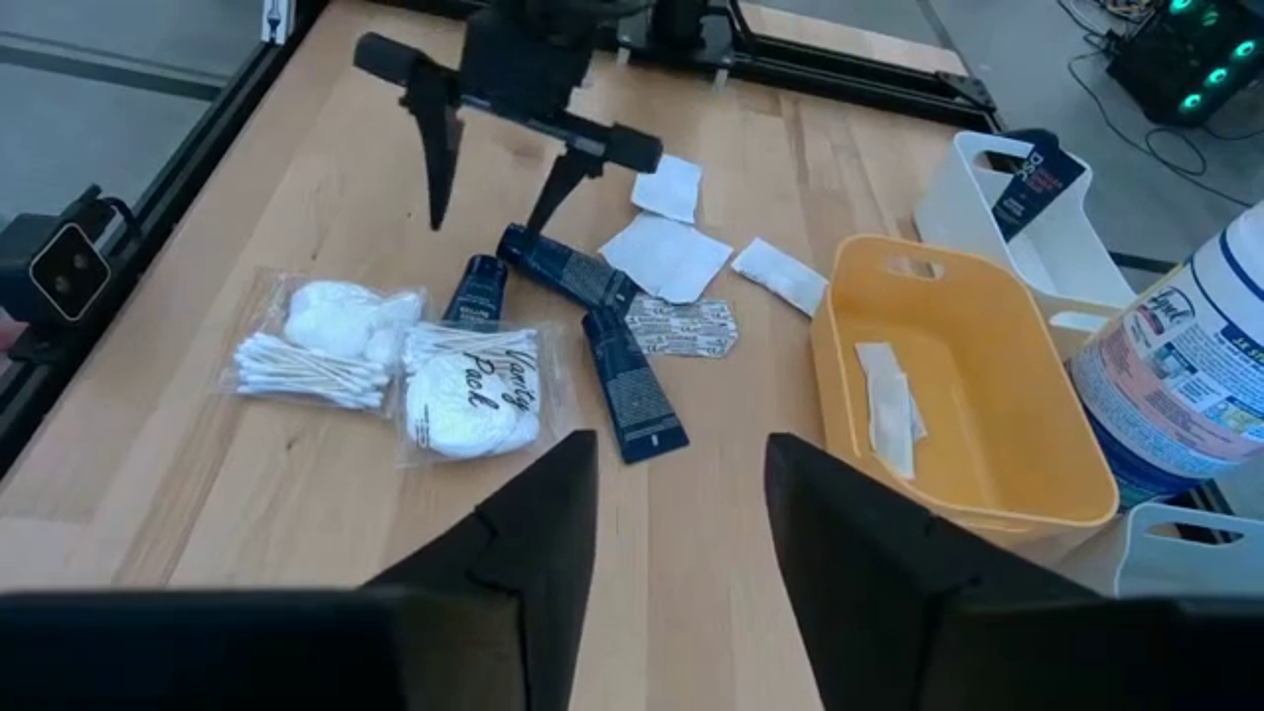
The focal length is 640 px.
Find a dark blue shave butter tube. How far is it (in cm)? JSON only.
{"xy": [652, 435], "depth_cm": 40.0}
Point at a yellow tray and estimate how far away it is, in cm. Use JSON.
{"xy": [1016, 480], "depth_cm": 41.6}
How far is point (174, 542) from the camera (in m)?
0.314
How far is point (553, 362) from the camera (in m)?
0.424
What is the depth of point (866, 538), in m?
0.071
